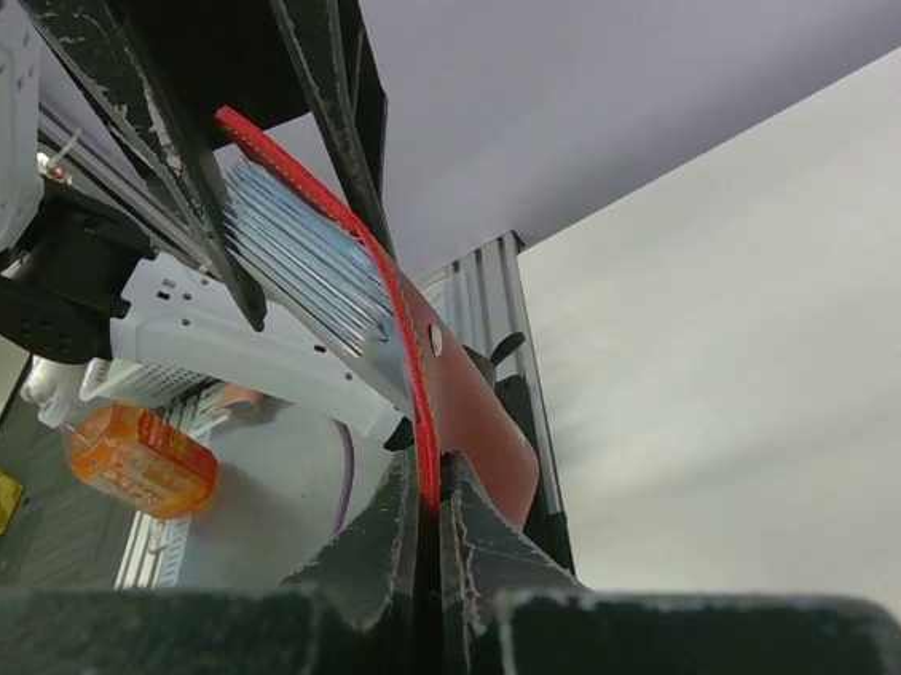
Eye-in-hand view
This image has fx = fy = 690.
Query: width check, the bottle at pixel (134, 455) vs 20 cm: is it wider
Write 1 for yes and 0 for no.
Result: 0
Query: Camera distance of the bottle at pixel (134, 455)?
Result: 74.1 cm
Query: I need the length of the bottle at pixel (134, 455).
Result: 16.6 cm
